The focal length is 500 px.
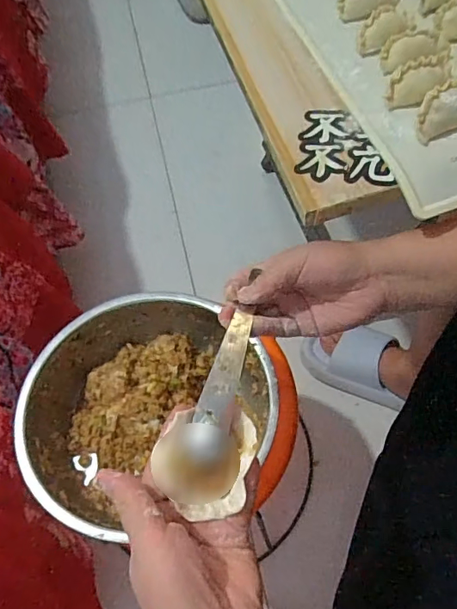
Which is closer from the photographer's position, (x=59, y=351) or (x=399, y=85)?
(x=399, y=85)

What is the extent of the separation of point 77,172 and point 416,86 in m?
0.848

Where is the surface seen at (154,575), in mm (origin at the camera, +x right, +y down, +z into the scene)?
(-38, 144, 255)

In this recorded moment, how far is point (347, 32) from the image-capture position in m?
0.445

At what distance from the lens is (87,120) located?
3.773ft

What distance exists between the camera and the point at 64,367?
19.88 inches

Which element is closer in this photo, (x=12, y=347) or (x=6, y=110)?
(x=12, y=347)

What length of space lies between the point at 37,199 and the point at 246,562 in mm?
702

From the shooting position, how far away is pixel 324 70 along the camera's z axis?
425 mm

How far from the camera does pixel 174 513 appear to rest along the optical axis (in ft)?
0.977

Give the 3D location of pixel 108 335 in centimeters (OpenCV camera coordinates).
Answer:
(-11.9, 3.6, 52.5)

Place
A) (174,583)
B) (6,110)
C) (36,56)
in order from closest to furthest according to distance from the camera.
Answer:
(174,583) → (6,110) → (36,56)

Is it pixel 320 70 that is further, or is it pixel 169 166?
pixel 169 166

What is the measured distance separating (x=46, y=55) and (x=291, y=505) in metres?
1.024

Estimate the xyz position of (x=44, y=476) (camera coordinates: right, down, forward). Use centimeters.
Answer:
(-15.9, 15.4, 44.4)

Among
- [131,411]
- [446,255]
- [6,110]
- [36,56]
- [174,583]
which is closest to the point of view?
[174,583]

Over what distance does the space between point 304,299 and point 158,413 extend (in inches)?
7.45

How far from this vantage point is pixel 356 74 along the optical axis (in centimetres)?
41.7

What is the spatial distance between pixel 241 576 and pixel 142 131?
1038 mm

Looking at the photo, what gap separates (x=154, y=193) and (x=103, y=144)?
143mm

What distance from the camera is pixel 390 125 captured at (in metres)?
0.385

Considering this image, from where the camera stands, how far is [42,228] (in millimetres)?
906

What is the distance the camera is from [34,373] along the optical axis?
48.0 cm
